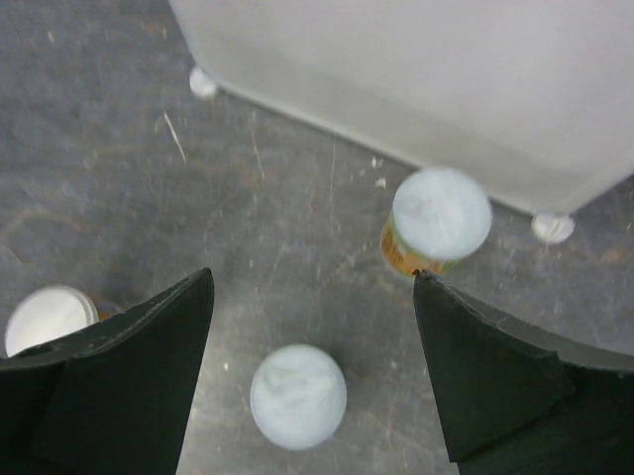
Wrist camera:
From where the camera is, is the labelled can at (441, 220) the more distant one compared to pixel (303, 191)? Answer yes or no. No.
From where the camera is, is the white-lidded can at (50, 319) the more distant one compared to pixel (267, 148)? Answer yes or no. No.
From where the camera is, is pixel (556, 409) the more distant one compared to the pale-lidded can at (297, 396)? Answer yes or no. No.
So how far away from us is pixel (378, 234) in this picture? It's about 38.0 cm away.
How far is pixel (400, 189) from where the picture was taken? Roughly 30.5 cm from the viewpoint.
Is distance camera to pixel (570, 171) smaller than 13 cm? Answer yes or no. No.
